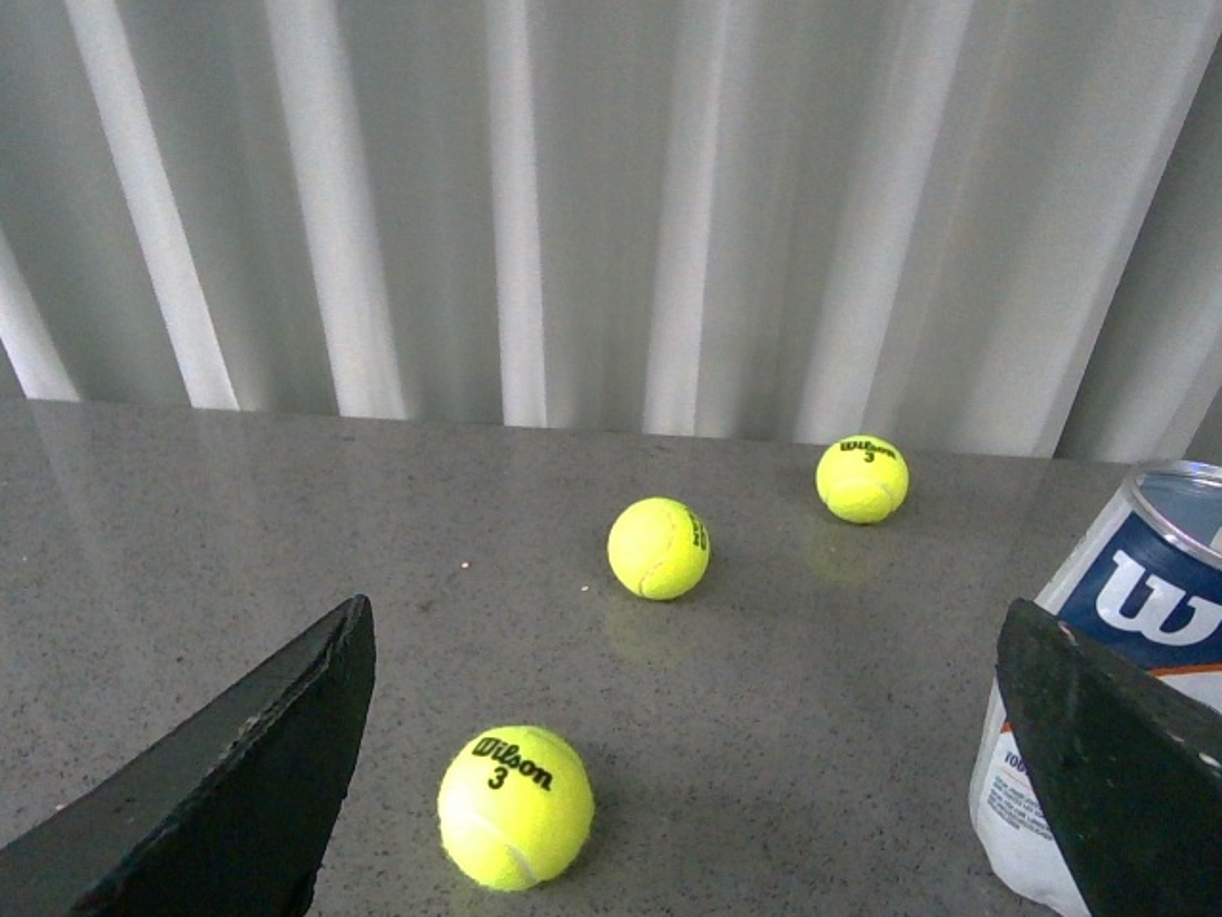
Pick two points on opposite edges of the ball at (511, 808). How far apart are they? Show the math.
True size ≈ 6.6 cm
Endpoints: (438, 808), (592, 808)
Size in pixels = 592 - 438 = 154 px
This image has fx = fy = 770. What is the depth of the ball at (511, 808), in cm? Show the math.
Depth = focal length * true size / size in pixels = 770 * 6.6 / 154 = 33.0 cm
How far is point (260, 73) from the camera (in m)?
0.56
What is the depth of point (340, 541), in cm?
54.6
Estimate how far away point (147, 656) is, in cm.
44.2
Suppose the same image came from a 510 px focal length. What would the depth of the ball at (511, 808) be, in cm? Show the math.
Depth = focal length * true size / size in pixels = 510 * 6.6 / 154 = 21.9 cm
